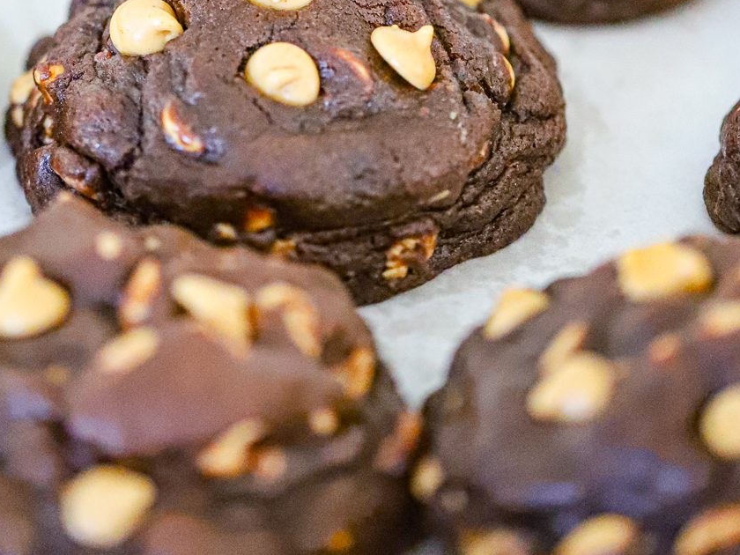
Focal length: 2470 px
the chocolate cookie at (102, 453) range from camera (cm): 30.4
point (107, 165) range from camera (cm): 35.1
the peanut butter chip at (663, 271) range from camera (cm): 31.5
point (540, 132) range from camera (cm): 37.3
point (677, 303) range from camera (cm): 31.0
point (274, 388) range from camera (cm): 30.7
